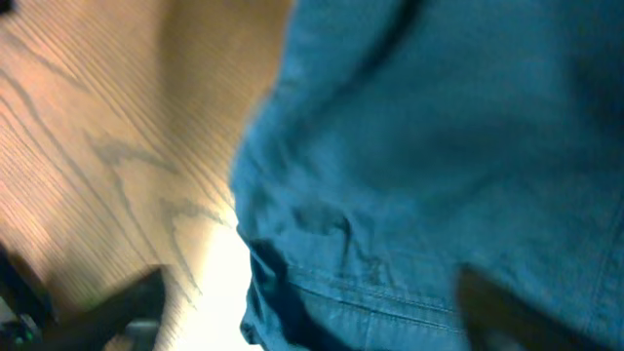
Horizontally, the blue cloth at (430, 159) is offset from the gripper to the right.
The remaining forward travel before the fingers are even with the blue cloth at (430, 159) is 13.2cm.
